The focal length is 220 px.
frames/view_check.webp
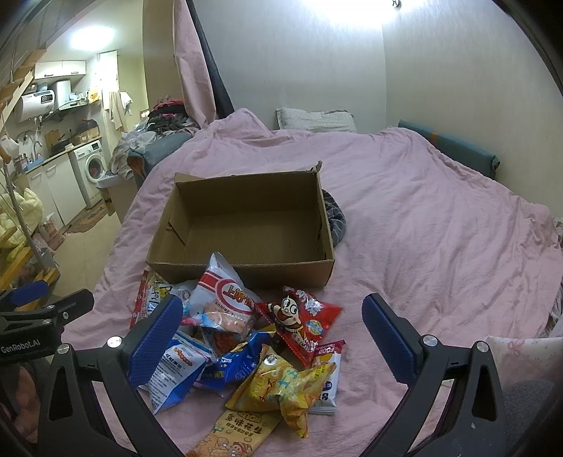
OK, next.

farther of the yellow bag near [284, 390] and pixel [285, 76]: pixel [285, 76]
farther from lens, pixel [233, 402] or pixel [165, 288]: pixel [165, 288]
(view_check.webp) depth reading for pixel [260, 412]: 176 millimetres
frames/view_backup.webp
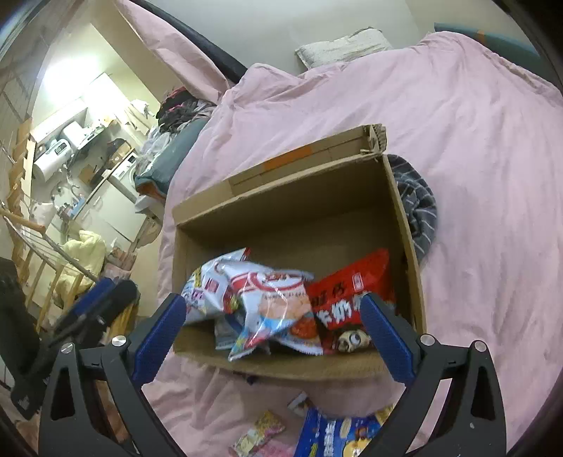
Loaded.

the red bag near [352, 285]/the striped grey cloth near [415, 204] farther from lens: the striped grey cloth
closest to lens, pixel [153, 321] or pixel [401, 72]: pixel [153, 321]
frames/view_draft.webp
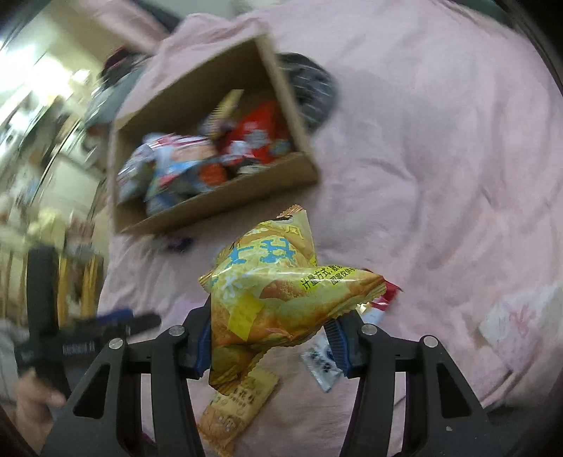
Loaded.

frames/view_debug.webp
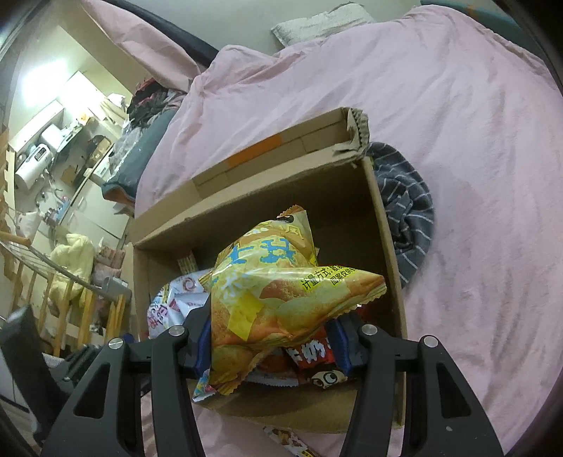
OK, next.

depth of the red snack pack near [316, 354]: 156 millimetres
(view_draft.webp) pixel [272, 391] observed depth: 168 millimetres
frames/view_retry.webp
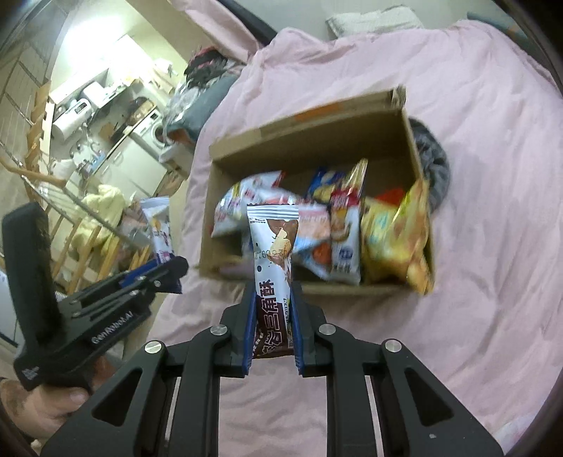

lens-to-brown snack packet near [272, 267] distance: 106 millimetres
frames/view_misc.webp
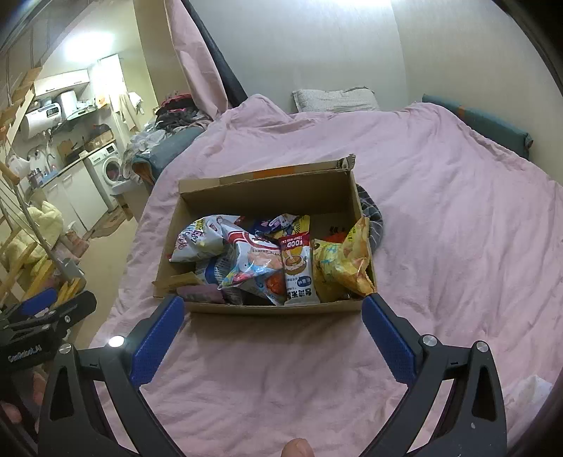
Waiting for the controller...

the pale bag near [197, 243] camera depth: 284 millimetres
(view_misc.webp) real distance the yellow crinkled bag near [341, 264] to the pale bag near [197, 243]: 189 millimetres
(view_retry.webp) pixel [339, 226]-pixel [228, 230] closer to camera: pixel [339, 226]
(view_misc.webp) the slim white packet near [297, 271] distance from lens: 260 millimetres
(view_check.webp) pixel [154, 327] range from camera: 75 millimetres
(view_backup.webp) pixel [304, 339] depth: 210 millimetres
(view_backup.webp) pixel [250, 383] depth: 233 millimetres
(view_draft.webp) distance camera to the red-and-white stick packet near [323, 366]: 149 millimetres
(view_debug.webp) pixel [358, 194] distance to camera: 168 millimetres
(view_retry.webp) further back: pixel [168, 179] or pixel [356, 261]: pixel [168, 179]
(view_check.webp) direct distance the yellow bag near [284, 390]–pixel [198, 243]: 332 millimetres
